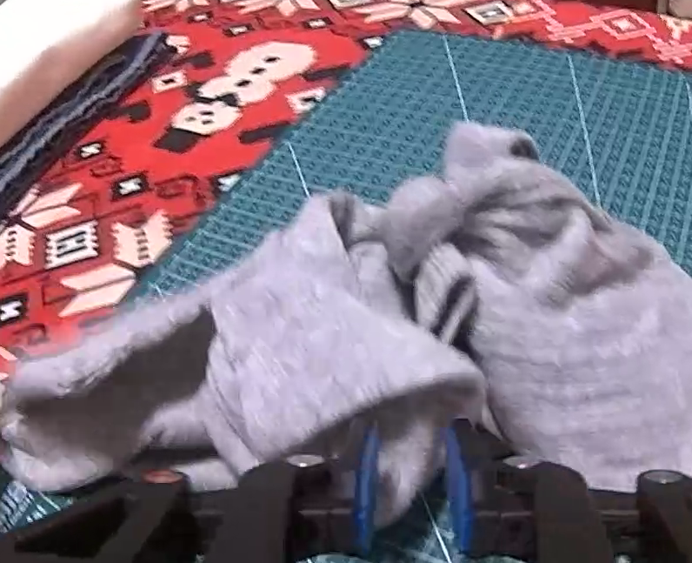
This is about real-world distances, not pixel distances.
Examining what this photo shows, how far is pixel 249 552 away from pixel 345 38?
450 mm

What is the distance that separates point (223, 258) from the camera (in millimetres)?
310

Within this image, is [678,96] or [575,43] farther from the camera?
[575,43]

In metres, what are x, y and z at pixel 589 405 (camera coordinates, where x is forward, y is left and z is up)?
(0.179, -0.072, -0.037)

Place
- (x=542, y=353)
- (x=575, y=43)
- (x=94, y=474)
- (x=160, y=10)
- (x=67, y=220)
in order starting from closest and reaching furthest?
(x=542, y=353), (x=94, y=474), (x=67, y=220), (x=575, y=43), (x=160, y=10)

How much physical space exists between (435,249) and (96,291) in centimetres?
19.7

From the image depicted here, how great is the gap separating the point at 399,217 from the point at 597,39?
31.7 centimetres

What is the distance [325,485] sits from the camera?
97mm

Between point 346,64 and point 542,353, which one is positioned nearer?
point 542,353

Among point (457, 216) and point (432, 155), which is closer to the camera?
point (457, 216)

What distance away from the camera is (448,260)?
19.0 centimetres

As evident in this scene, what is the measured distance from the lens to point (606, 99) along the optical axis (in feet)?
1.171

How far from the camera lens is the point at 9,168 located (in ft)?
1.261

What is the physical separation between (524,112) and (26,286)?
11.79 inches

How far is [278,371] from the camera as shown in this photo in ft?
0.568

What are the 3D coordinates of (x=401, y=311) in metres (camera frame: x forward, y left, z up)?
(0.195, -0.017, -0.009)

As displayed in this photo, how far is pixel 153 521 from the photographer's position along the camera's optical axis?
0.075 meters

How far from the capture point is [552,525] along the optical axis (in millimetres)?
75

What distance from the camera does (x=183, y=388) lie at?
0.198 m

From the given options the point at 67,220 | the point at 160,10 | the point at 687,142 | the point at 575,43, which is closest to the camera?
the point at 687,142

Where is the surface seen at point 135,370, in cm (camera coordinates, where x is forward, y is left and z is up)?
(19.7, 6.7, -2.8)

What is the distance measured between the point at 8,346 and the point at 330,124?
22.2 centimetres

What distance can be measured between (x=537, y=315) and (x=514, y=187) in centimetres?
3.8
